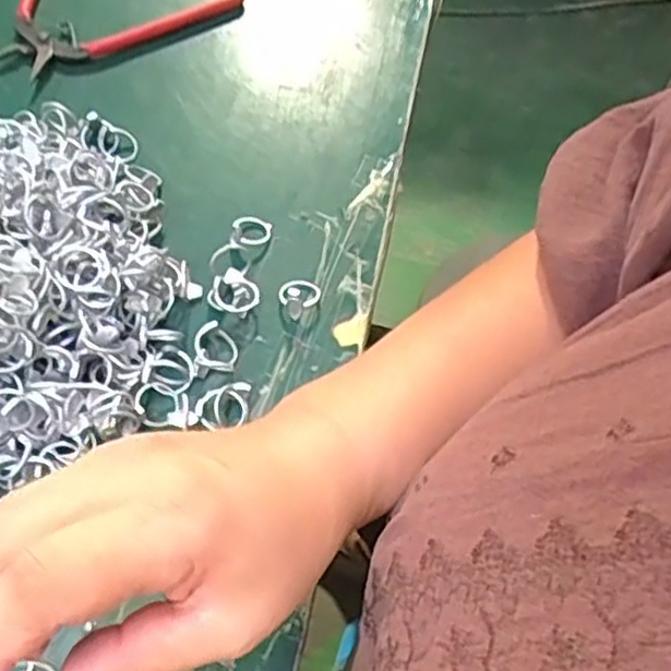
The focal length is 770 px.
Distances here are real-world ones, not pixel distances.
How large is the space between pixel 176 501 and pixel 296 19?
0.368 m

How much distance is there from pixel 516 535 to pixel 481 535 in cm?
1.1

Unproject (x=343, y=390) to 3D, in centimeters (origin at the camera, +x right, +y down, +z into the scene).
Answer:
(0.3, 1.9, 26.8)

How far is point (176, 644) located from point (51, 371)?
0.166 meters

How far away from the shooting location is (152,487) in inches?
7.58

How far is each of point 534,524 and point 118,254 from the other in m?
0.240

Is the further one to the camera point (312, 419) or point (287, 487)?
point (312, 419)

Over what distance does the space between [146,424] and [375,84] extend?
241 mm

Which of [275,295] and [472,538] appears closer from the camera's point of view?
[472,538]

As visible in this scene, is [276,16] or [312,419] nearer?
[312,419]

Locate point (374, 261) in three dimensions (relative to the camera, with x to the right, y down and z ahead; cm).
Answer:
(2.0, -3.7, 39.1)

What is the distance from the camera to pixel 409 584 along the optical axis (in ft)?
0.699

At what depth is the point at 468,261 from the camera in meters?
1.319

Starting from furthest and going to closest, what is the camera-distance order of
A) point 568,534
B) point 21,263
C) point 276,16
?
point 276,16, point 21,263, point 568,534

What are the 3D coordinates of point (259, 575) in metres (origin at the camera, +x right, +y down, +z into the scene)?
(-0.021, 0.066, 0.208)

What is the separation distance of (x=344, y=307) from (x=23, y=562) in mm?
225

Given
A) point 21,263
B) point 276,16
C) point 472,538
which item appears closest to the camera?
point 472,538

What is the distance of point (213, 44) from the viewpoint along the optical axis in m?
0.465

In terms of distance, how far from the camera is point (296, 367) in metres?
0.359

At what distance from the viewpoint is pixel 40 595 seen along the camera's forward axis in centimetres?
17.3

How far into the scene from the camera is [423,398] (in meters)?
0.267

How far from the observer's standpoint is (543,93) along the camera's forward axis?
150.3 cm

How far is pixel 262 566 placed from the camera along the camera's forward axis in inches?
8.18
